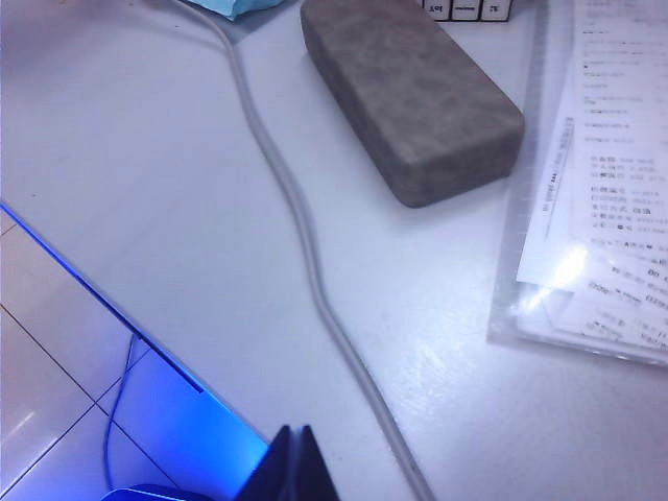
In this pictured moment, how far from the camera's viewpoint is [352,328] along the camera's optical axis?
0.198 m

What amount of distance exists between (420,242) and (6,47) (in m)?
0.360

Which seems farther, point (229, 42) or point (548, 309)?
point (229, 42)

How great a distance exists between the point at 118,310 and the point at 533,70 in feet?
0.842

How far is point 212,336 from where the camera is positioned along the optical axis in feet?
0.666

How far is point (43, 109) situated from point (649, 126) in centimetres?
35.5

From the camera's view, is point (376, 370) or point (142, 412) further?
point (142, 412)

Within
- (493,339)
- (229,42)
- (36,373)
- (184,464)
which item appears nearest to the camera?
(493,339)

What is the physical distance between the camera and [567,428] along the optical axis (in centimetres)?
16.8

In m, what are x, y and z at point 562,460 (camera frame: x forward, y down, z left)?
(0.162, 0.072, -0.075)

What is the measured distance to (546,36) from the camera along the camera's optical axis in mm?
292

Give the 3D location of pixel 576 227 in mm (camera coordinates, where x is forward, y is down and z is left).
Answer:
(208, -10, -103)

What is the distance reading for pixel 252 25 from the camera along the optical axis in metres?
0.341

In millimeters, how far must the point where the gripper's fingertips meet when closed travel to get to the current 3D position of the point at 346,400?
89

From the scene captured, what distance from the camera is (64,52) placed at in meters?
0.348

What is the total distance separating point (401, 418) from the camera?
0.176 metres

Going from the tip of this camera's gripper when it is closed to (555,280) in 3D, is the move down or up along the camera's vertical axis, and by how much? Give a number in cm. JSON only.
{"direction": "up", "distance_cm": 2.4}

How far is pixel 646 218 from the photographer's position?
20.6 cm

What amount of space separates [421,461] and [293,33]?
28.4 cm

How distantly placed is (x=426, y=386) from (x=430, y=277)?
0.049 meters

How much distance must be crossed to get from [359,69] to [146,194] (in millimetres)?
131

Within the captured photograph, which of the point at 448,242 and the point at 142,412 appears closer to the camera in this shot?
the point at 448,242

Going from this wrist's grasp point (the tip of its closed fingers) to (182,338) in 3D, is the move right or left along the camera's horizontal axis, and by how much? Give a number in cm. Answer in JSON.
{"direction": "left", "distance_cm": 5.9}

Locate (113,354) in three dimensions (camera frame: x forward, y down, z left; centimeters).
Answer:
(102.3, 22.6, 48.6)

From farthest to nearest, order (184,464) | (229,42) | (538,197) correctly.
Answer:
(184,464) → (229,42) → (538,197)

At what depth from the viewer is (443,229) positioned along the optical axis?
0.223 m

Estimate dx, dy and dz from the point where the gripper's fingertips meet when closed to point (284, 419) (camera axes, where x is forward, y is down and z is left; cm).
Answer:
(8.4, 2.7, 1.2)
